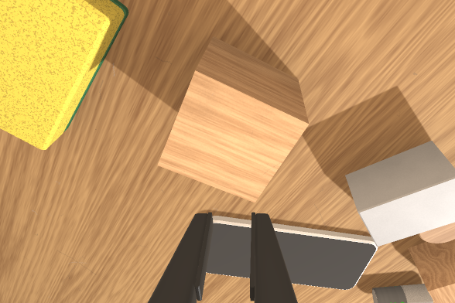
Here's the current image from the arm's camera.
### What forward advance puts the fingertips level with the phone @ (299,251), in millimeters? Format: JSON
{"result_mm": 99}

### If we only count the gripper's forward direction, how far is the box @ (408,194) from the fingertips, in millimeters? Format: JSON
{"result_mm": 64}

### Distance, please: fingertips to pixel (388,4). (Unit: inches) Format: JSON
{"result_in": 5.7}

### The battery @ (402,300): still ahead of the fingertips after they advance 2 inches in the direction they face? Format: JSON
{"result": true}

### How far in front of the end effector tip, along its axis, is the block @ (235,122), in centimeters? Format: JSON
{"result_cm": 4.7}

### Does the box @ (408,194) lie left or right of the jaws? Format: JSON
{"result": "right"}

